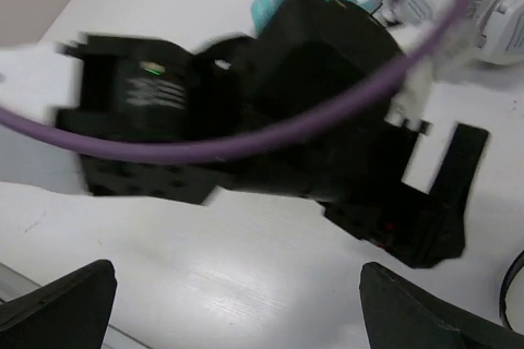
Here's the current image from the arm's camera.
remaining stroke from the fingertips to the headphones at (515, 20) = 34 centimeters.
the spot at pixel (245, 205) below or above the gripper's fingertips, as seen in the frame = Above.
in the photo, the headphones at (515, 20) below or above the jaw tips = Above.
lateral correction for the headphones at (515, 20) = Right.
